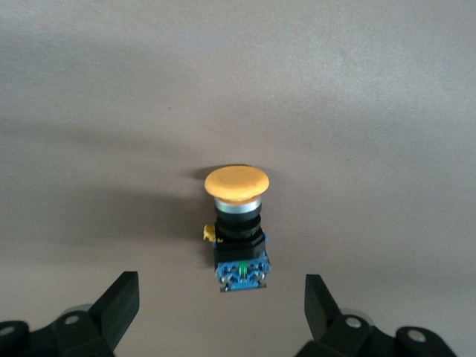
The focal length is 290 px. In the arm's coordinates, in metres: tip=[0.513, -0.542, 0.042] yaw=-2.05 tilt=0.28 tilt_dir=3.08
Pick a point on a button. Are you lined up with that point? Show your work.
Button: at (236, 231)
Where the gripper would land: (220, 269)
Error right in the picture: about 0.011 m
Error up in the picture: about 0.027 m
Picture right, in the arm's axes = (cos(yaw), sin(yaw)) = (cos(-2.05), sin(-2.05)) = (-0.461, -0.887)
Picture up, in the arm's axes = (-sin(yaw), cos(yaw)) = (0.887, -0.461)
Move = error right * picture right + error up * picture up = 0.011 * (-0.461, -0.887) + 0.027 * (0.887, -0.461) = (0.019, -0.022) m
New position = tip + move = (0.513, -0.542) + (0.019, -0.022) = (0.532, -0.564) m
Length of the move = sqrt(0.019^2 + (-0.022)^2) = 0.029 m
Lined up (within 0.02 m)? 0.029 >= 0.02, so no
